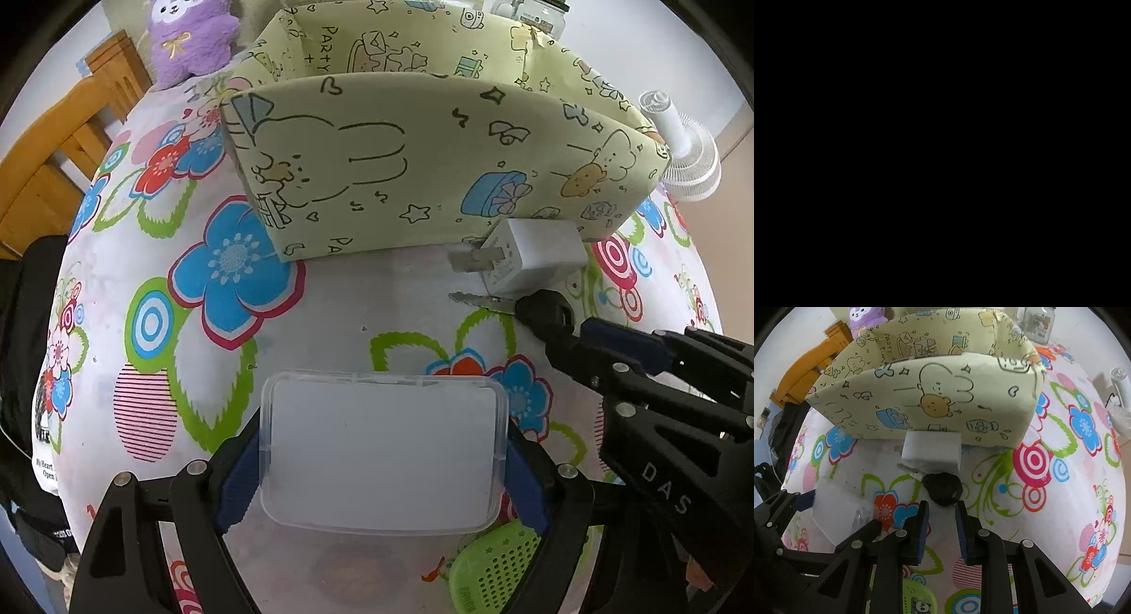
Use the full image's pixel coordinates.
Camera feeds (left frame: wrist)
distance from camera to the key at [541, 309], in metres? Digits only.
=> 0.127
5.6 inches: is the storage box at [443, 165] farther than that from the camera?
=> No
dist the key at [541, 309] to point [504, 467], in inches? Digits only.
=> 3.2
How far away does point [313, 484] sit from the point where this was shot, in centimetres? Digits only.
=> 8.3
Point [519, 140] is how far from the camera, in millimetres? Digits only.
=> 72
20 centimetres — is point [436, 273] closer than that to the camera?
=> Yes
